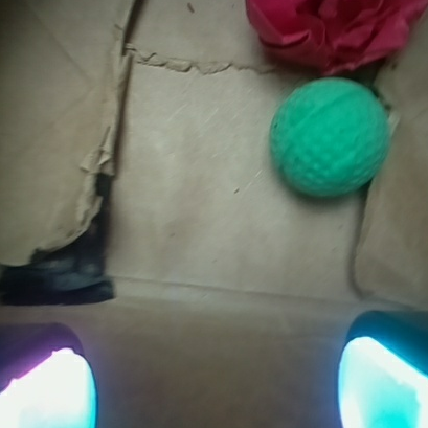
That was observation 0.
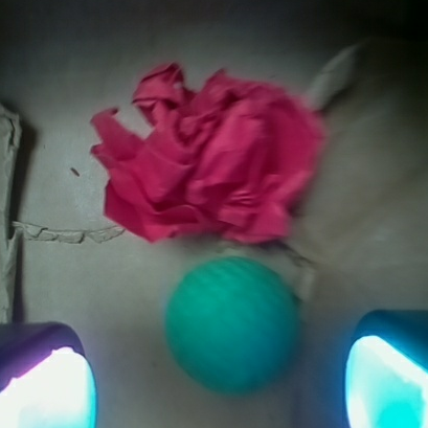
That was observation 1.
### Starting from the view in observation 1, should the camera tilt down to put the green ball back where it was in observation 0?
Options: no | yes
yes

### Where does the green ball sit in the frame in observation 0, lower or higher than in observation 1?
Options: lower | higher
higher

